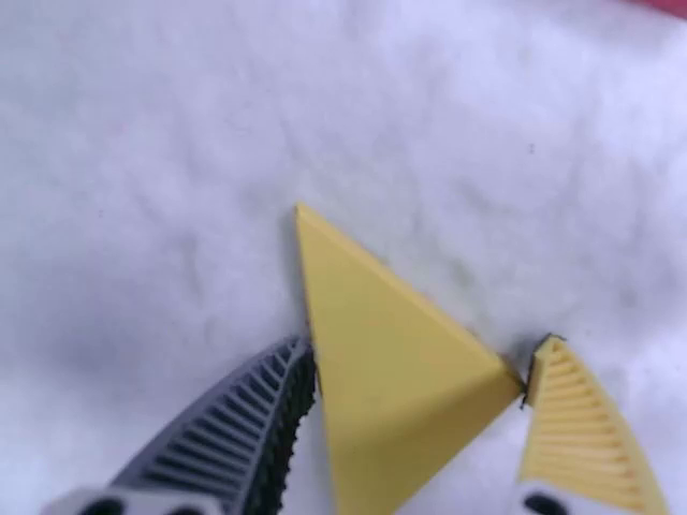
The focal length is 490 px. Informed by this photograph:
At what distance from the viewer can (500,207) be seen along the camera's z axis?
0.316ft

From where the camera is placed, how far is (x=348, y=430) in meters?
0.12

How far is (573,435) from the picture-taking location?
86 mm

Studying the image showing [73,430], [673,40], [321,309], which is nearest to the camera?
[673,40]

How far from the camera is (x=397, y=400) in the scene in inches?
4.41

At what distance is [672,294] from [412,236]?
5.7cm

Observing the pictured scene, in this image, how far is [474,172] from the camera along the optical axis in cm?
9.3

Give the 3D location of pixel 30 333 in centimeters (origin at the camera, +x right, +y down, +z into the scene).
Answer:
(-7.0, 1.9, 11.5)

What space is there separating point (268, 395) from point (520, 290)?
0.187ft

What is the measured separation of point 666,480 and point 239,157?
5.34 inches

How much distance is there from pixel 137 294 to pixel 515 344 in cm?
8.4

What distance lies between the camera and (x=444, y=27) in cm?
8.2

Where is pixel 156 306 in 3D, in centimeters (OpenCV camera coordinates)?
(-4.0, 1.2, 11.1)

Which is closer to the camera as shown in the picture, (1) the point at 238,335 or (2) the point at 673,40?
(2) the point at 673,40

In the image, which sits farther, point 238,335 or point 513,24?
point 238,335

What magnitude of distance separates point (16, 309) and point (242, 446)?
0.212 feet

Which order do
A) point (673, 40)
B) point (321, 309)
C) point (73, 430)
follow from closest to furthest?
point (673, 40), point (321, 309), point (73, 430)

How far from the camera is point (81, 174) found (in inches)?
3.83

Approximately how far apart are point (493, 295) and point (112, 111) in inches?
3.34

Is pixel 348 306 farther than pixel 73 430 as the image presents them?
No

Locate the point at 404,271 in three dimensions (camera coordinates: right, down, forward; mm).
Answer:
(15, 4, 102)

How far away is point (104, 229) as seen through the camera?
0.10 metres

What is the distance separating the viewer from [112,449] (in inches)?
5.16
